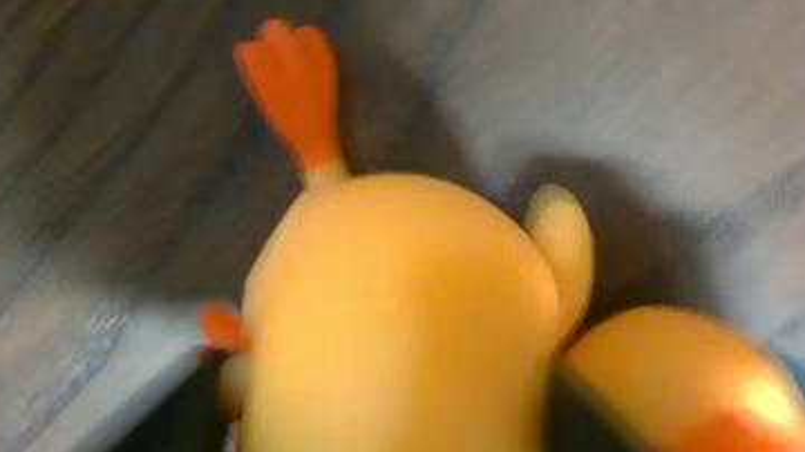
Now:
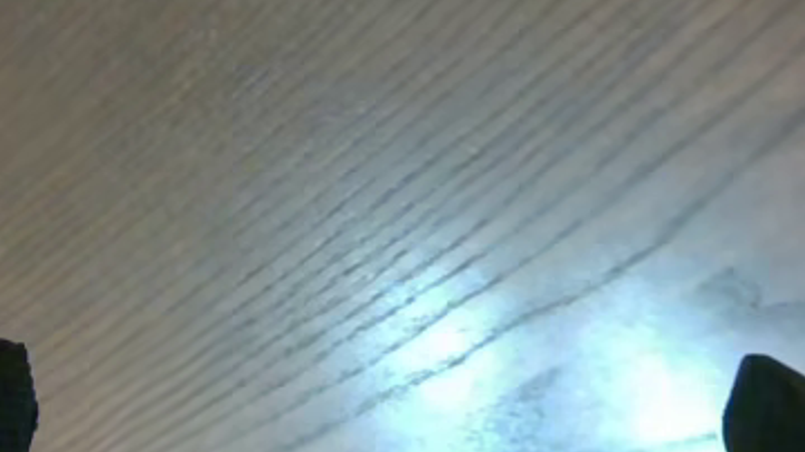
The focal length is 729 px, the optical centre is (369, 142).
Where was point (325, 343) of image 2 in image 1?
out of view
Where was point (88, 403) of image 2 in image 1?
out of view
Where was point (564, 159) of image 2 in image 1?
out of view
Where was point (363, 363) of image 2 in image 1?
out of view
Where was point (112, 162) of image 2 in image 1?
out of view
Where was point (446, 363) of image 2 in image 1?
out of view
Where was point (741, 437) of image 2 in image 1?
on the gripper
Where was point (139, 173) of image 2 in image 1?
out of view
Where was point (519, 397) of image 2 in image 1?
out of view
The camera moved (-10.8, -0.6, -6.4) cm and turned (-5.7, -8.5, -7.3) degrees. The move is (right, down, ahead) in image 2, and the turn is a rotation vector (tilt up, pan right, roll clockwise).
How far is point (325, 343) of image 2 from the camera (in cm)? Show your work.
In image 1: out of view, so can't triangulate
Estimated depth ≈ 21.0 cm
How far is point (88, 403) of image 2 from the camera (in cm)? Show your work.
In image 1: out of view, so can't triangulate
Estimated depth ≈ 22.6 cm
